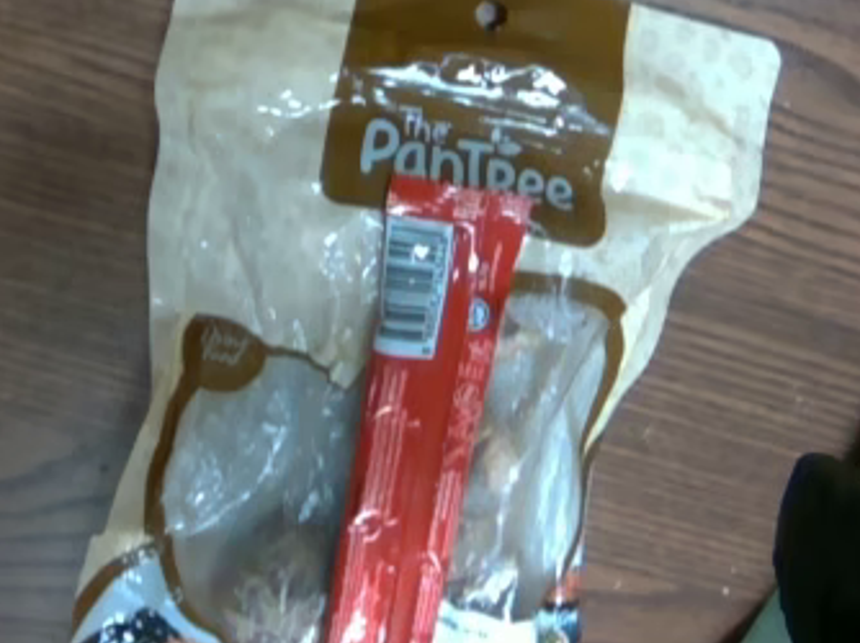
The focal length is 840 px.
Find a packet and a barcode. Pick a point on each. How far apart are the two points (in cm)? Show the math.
Packet: at (361, 68), depth: about 20.2 cm
Barcode: at (418, 240), depth: about 19.6 cm
Difference across the image: about 4.3 cm
Depth difference = 20.2 - 19.6 = 0.6 cm
Straight-line distance = sqrt(difference across the image^2 + depth difference^2) = sqrt(4.3^2 + 0.6^2) = 4.3 cm
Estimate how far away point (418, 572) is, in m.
0.208
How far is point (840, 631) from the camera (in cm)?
8.3
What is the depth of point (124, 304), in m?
0.233
